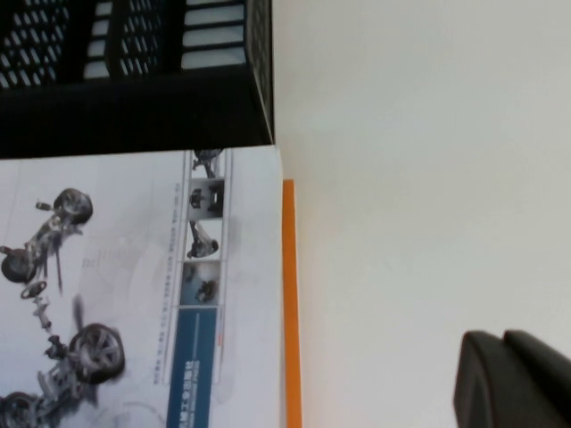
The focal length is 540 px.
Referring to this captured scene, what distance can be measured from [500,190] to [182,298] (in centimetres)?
19.9

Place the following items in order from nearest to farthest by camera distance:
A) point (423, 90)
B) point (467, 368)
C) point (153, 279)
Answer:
point (467, 368) → point (153, 279) → point (423, 90)

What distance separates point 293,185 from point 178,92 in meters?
0.088

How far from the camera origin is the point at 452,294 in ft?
0.995

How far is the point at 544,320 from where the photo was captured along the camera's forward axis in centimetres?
29.2

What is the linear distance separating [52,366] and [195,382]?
0.219 ft

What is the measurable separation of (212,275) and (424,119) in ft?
0.593

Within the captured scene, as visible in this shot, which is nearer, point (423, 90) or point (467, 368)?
point (467, 368)

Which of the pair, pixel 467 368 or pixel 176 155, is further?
pixel 176 155

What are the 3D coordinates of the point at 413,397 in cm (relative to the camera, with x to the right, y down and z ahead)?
(6.8, 8.9, 28.4)

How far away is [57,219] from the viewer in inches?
11.05

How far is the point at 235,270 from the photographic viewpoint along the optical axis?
0.850 ft

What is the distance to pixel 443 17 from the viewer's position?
1.258 ft

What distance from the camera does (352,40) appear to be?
384 millimetres

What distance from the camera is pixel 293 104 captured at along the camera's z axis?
0.368 m

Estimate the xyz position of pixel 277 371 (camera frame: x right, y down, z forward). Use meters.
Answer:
(-0.002, 0.063, 0.236)

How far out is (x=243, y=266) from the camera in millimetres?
260
